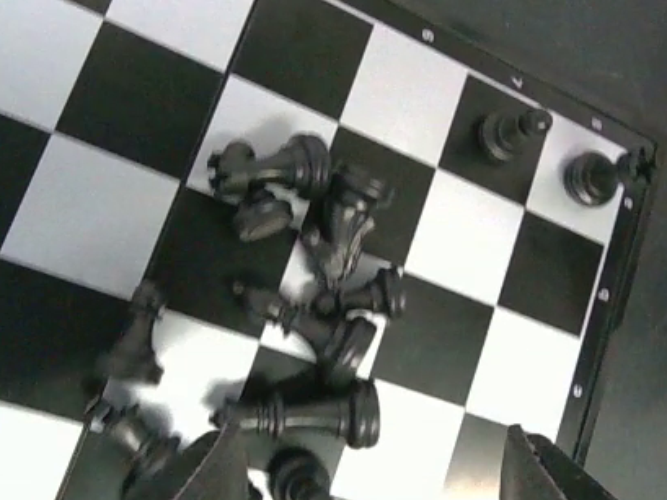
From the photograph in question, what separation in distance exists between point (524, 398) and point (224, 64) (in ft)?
0.419

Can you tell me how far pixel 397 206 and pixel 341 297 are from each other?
0.032 m

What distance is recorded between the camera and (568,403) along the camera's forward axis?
0.632ft

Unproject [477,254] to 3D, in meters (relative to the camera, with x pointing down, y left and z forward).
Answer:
(0.001, -0.042, 0.186)

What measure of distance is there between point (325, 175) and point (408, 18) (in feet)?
0.196

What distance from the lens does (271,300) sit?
161 mm

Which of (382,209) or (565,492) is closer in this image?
(565,492)

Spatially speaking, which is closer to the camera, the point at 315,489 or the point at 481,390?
the point at 315,489

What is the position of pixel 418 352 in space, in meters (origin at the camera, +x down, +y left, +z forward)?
(0.029, -0.024, 0.179)

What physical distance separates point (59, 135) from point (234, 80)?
45 mm

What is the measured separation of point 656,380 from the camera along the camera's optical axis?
0.221 meters

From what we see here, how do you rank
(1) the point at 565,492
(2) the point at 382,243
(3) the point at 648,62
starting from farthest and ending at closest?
(3) the point at 648,62, (2) the point at 382,243, (1) the point at 565,492

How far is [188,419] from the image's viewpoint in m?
0.161

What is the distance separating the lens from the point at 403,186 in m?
0.180

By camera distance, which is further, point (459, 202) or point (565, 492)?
point (459, 202)

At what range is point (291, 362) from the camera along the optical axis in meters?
0.169

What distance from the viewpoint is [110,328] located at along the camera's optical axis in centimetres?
15.7

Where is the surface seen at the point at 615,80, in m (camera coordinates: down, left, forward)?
(-0.061, -0.101, 0.223)

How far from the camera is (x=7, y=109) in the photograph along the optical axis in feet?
0.502

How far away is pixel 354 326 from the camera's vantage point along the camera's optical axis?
0.517ft

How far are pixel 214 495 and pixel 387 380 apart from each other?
10.3 cm

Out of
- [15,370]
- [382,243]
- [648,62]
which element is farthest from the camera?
[648,62]
